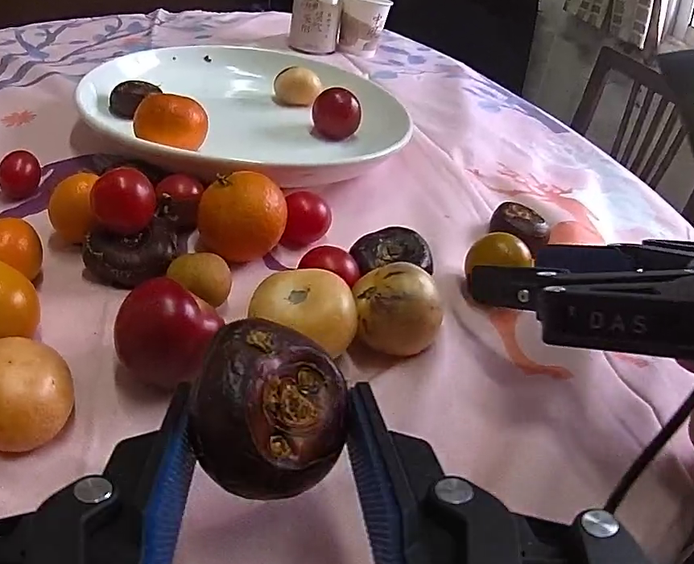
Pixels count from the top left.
Query: Find a dark purple wrinkled round fruit and give the pixel. Return JSON.
Result: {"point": [271, 419]}
Query: Find the distance between the surface at (537, 178) and the camera. Answer in mm. A rough figure will do. Return JSON.
Result: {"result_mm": 427}
